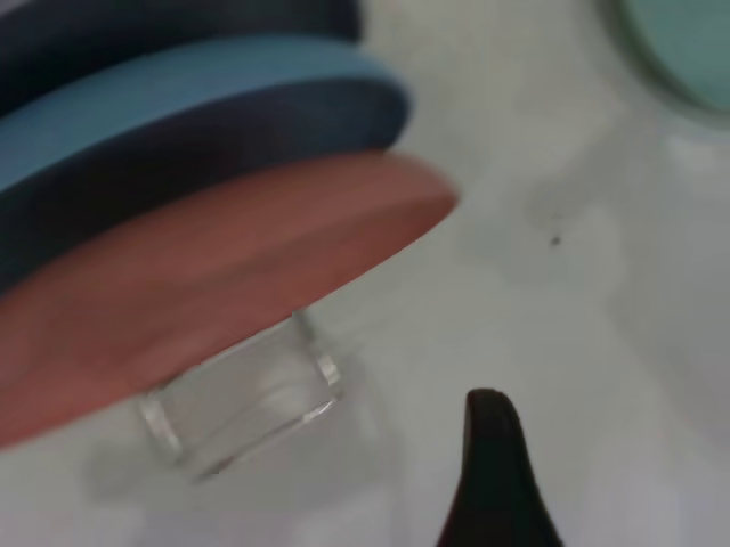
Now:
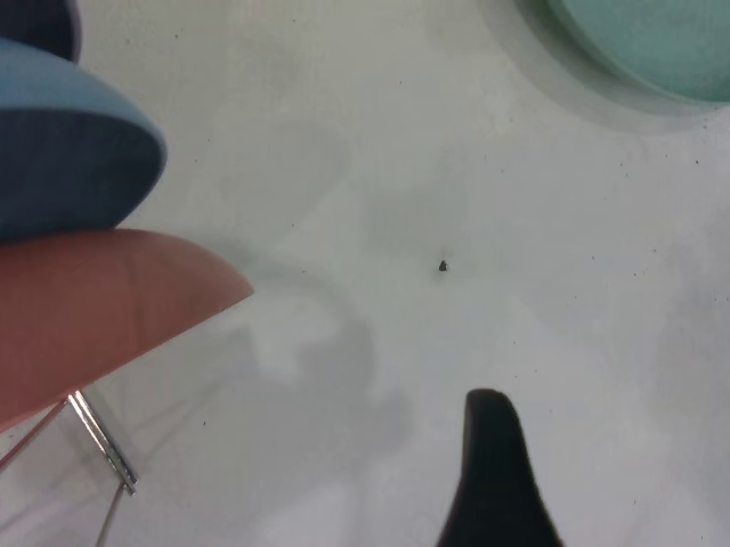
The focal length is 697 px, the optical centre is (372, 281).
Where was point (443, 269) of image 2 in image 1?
[556, 246]
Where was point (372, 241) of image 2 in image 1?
[503, 222]
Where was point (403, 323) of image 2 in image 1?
[526, 284]
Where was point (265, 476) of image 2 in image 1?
[425, 389]
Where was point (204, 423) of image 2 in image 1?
[384, 346]
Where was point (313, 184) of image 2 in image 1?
[461, 180]
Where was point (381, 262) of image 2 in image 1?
[510, 238]
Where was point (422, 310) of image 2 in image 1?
[541, 276]
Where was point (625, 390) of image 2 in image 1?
[705, 349]
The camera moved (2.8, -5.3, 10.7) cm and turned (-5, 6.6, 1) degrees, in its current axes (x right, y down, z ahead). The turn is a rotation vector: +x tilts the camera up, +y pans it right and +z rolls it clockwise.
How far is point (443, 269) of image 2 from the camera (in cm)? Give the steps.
Match in image 1: (556, 246)
Lens distortion: small
Corrected for the turn = (556, 246) rotated by (5, -6.6, -1) degrees = (472, 184)
Shift in y = 184 - 269 = -85 px
Pixels from centre = 184 - 281 = -97 px
Depth = (focal length * move down - pixels from centre * move ahead) / shift = (697 * (-5.3) - (-97) * 10.7) / (-85) = (-3694.1 - (-1037.9)) / (-85) = -2656.2 / (-85) = 31.2 cm
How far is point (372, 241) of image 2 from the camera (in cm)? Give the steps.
Match in image 1: (503, 222)
Lens distortion: small
Corrected for the turn = (503, 222) rotated by (5, -6.6, -1) degrees = (421, 160)
Shift in y = 160 - 241 = -81 px
Pixels from centre = 160 - 281 = -121 px
Depth = (focal length * move down - pixels from centre * move ahead) / shift = (697 * (-5.3) - (-121) * 10.7) / (-81) = (-3694.1 - (-1294.7)) / (-81) = -2399.4 / (-81) = 29.6 cm
